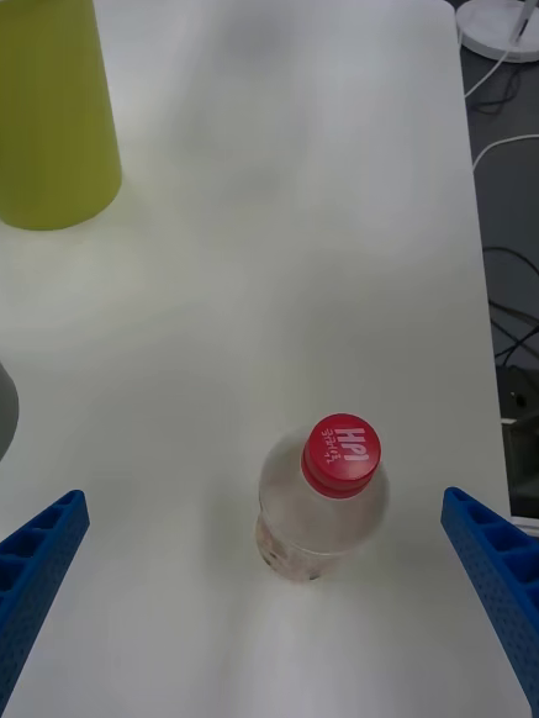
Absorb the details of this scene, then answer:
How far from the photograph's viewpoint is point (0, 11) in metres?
0.341

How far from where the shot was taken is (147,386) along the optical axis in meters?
0.441

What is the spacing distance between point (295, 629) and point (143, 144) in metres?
0.564

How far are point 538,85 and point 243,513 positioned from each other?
239.1cm

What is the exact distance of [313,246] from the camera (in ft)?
1.751

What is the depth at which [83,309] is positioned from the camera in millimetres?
483

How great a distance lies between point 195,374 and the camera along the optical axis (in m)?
0.449

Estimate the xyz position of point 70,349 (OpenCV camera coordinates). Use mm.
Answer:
(-188, -9, 458)

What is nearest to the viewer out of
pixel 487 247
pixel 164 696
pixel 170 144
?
pixel 164 696

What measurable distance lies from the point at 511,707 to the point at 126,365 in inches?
15.78

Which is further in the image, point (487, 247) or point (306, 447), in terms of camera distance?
point (487, 247)

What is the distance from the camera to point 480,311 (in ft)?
1.637

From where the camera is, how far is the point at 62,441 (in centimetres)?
41.3

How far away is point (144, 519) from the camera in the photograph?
1.256 ft

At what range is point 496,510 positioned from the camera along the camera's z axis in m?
0.399

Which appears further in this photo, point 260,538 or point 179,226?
point 179,226

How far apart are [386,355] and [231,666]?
0.956 ft

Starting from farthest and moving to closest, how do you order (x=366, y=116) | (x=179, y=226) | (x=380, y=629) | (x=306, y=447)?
(x=366, y=116), (x=179, y=226), (x=380, y=629), (x=306, y=447)

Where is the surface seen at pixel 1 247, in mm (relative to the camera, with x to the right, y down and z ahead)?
(-289, -120, 520)

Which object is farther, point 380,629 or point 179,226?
point 179,226

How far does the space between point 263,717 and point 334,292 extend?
14.43 inches

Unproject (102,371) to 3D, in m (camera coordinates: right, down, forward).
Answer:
(-0.154, 0.012, 0.448)

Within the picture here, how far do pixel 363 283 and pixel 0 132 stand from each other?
36.3 cm
